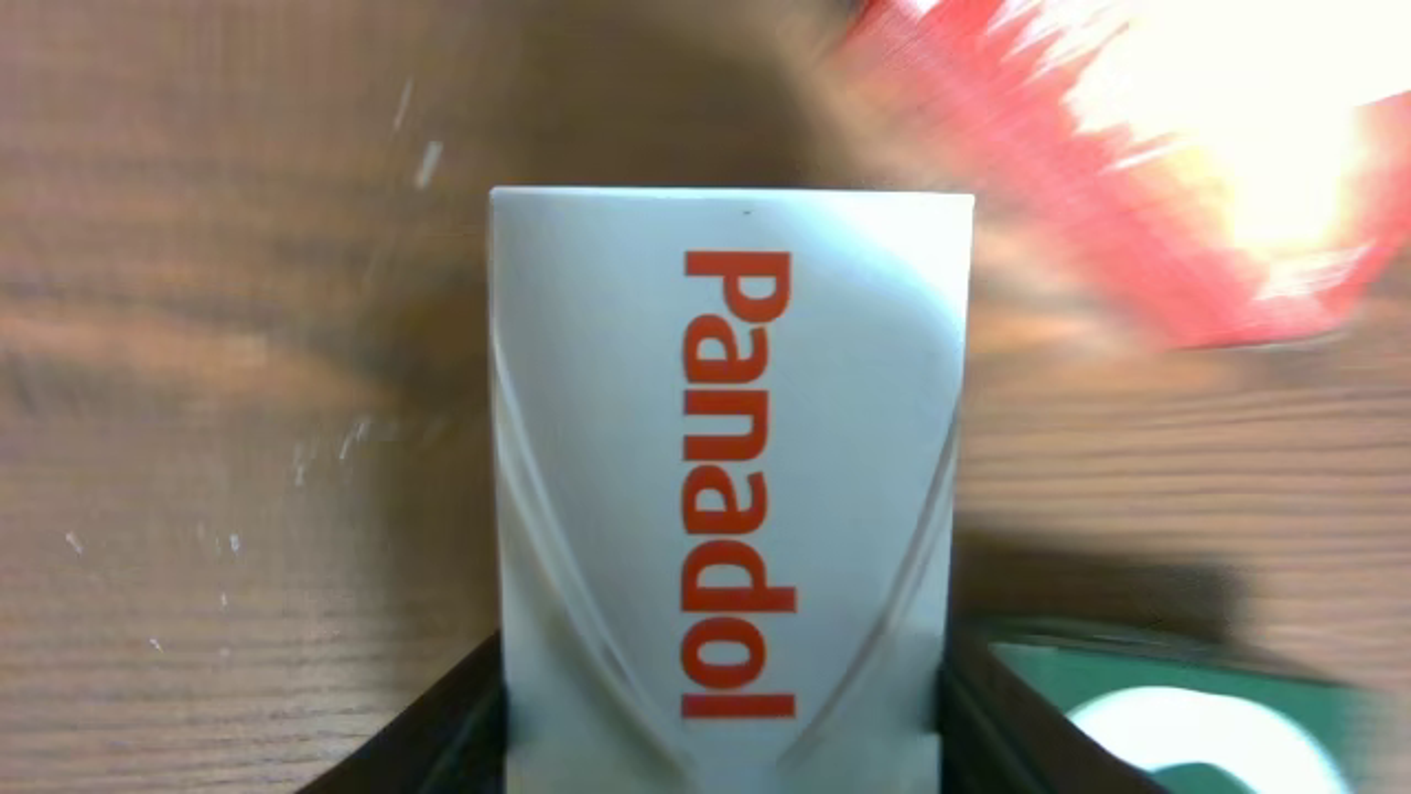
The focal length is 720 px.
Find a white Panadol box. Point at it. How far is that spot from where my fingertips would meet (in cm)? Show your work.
Where the fingertips would meet: at (703, 652), depth ~ 9.5 cm
White Panadol box: at (728, 323), depth ~ 7.0 cm
Ahead = object depth - fingertip depth = 7.0 - 9.5 = -2.5 cm
Right of the fingertips ~ 0.3 cm
Down from the fingertips ~ -4.1 cm
Straight-line distance = sqrt(ahead**2 + right**2 + down**2) = sqrt((-2.5)**2 + 0.3**2 + (-4.1)**2) = 4.8 cm
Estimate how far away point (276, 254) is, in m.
0.117
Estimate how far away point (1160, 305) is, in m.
0.140
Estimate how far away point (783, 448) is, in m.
0.071
